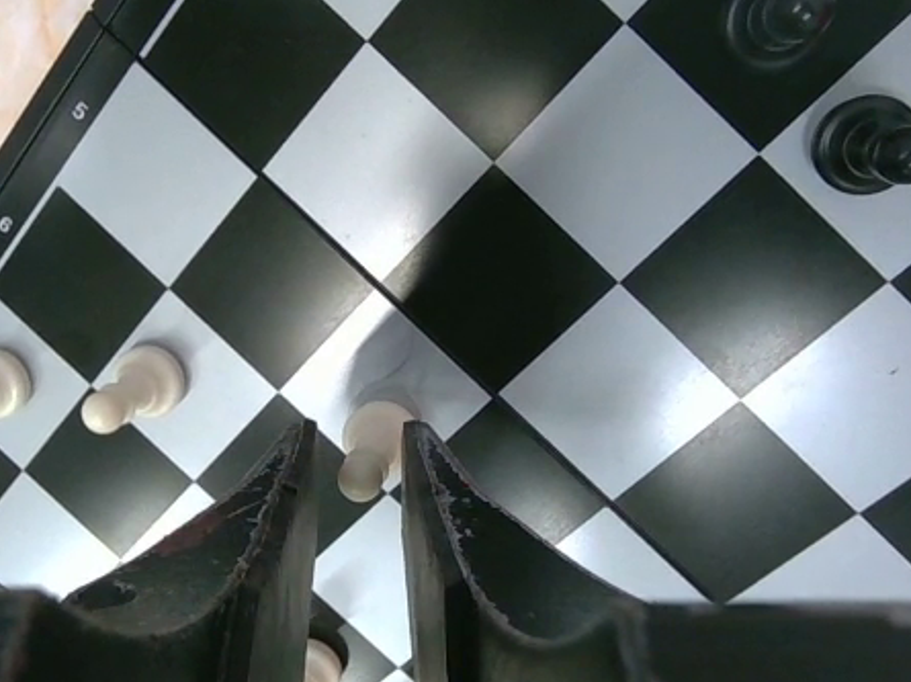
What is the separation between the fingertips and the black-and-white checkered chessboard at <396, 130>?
0.057 m
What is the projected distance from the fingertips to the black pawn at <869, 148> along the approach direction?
0.016 m
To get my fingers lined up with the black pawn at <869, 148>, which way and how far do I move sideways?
right by 0.076 m
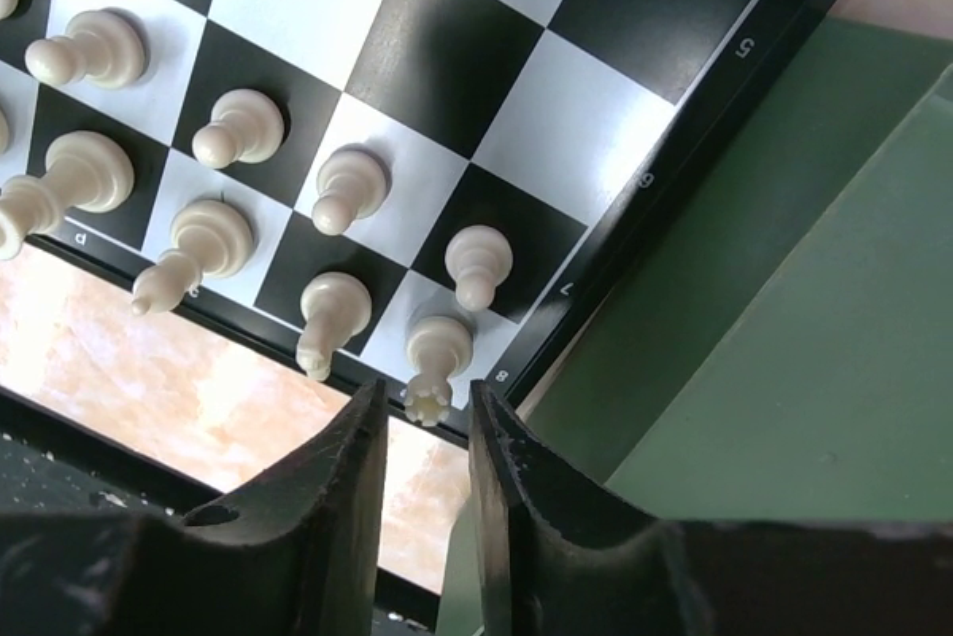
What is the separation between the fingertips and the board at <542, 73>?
0.076 m
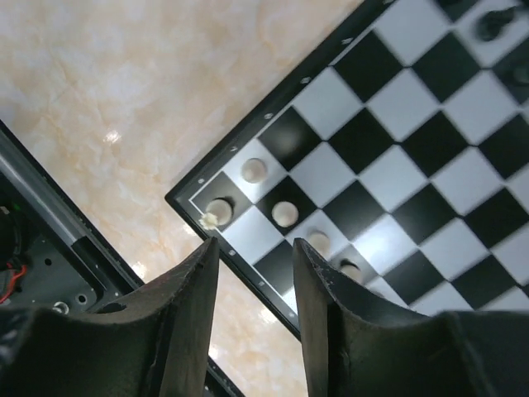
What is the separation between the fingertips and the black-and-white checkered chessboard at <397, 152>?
0.115 m
